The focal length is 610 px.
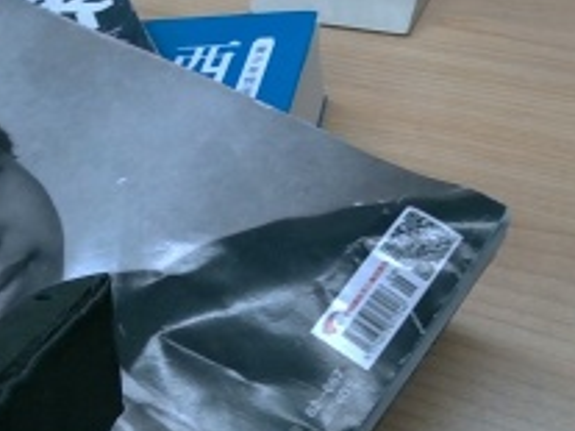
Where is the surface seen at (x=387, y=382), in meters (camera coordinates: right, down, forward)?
(0.020, 0.034, 0.119)

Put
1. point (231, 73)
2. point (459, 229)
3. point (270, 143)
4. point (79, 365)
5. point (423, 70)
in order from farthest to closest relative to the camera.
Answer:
point (423, 70) > point (231, 73) > point (270, 143) > point (459, 229) > point (79, 365)

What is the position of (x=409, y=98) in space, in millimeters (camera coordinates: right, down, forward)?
(49, -46, 242)

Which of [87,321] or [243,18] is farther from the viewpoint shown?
[243,18]

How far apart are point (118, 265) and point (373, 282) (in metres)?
0.06

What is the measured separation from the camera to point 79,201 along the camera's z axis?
162mm

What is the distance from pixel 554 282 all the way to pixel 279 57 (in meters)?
0.12

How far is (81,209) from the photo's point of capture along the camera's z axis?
0.16 m

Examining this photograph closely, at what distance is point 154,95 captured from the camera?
18.4cm

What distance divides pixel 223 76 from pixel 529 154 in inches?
4.33

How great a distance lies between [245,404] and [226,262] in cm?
3.5

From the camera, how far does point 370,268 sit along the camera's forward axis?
0.13 meters

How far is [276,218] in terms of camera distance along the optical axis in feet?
0.48

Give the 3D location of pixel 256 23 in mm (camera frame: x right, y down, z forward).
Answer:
(-10, -68, 221)

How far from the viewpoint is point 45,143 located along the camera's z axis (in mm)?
181

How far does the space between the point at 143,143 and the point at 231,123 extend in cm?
2.5

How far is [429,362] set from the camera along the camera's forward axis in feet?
0.57

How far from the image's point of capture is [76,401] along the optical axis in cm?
7.9

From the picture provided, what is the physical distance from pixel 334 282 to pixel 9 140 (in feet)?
0.37

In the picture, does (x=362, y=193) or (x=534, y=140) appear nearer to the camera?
(x=362, y=193)

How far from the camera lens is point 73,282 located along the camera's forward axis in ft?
0.30

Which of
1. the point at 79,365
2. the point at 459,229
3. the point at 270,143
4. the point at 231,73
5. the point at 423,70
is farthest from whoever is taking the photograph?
the point at 423,70

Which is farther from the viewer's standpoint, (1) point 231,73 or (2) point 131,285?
(1) point 231,73
